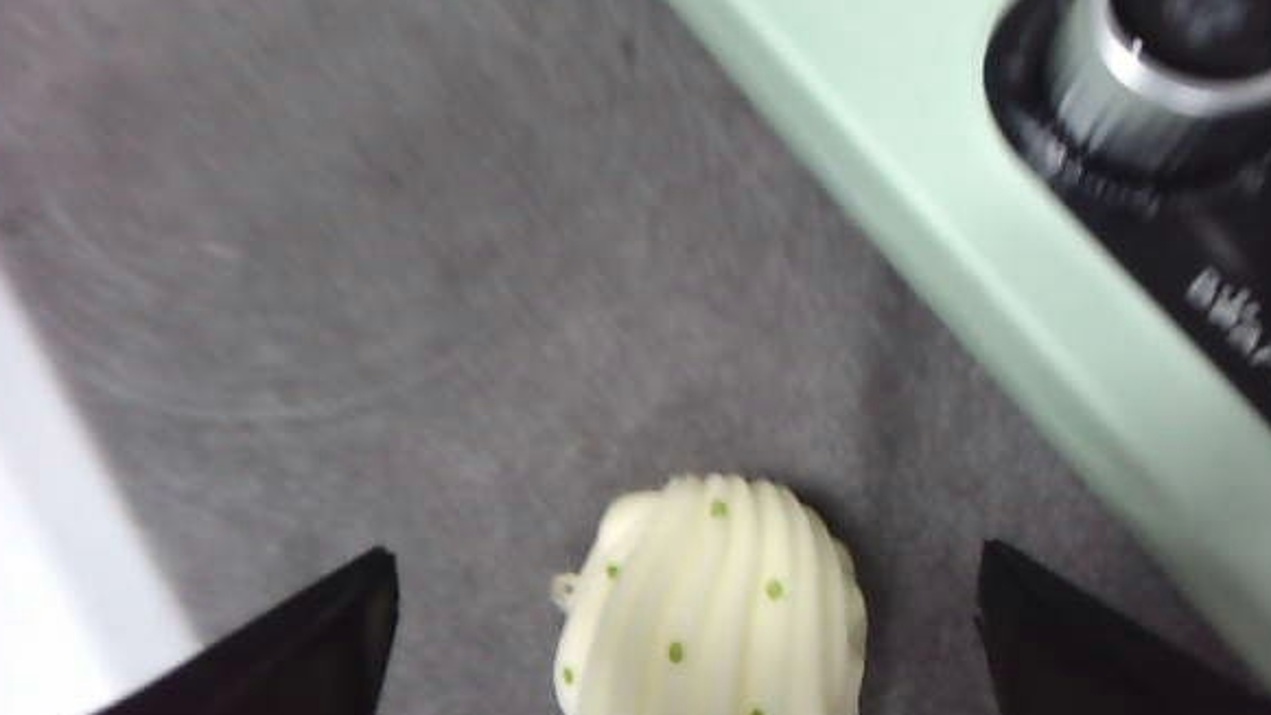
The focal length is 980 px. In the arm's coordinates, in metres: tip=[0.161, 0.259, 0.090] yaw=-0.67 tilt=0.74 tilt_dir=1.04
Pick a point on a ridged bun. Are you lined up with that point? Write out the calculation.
Ridged bun: at (714, 643)
Going straight down, the gripper lands at: (719, 611)
Error right in the picture ~ -0.001 m
Error up in the picture ~ -0.006 m
Picture right, in the arm's axes = (cos(yaw), sin(yaw)) = (cos(-0.67), sin(-0.67)) = (0.784, -0.621)
Picture up, in the arm's axes = (-sin(yaw), cos(yaw)) = (0.621, 0.784)
Move = error right * picture right + error up * picture up = -0.001 * (0.784, -0.621) + (-0.006) * (0.621, 0.784) = (-0.005, -0.004) m
Goal = tip + move = (0.161, 0.259) + (-0.005, -0.004) = (0.156, 0.255) m
Length of the move = sqrt((-0.005)**2 + (-0.004)**2) = 0.006 m
Lined up (within 0.02 m)? 0.006 < 0.02, so yes
